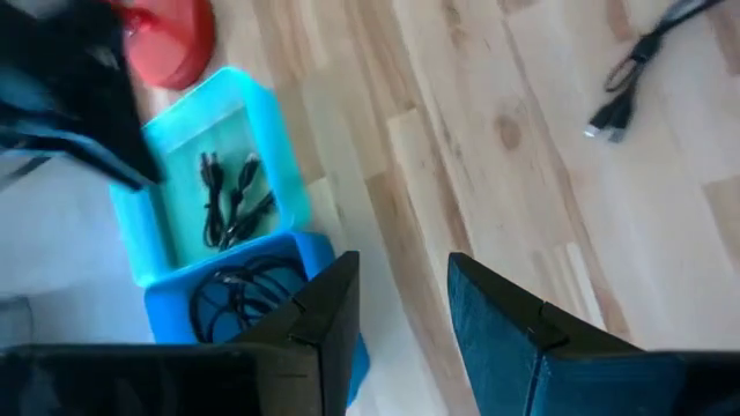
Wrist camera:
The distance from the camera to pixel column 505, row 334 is 7.0 cm.
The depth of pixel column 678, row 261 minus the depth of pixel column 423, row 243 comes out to -8.8 cm.
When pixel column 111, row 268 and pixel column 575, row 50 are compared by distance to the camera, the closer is pixel column 575, row 50.
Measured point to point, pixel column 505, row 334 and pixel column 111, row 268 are 250.3 cm apart.
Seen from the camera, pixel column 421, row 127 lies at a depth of 37.9 cm.
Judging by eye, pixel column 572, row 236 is 32.7 cm from the camera.
